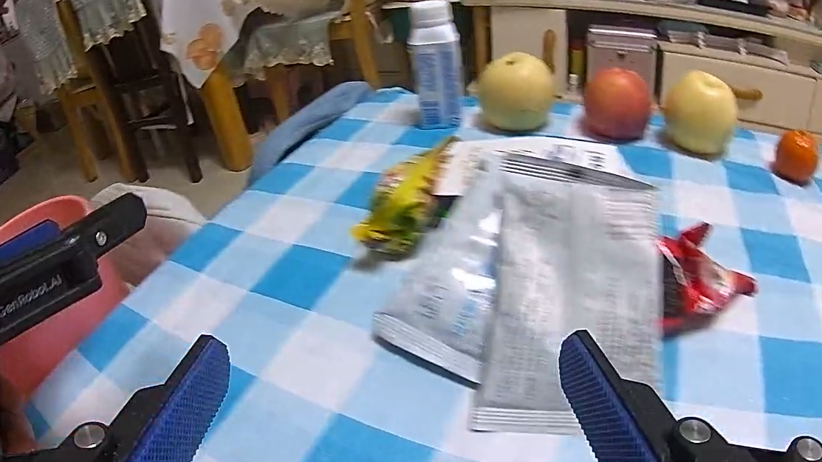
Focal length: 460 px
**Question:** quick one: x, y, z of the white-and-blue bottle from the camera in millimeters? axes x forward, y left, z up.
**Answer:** (448, -38, 153)

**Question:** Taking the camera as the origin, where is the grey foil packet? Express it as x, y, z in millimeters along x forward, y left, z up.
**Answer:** (212, -86, -36)

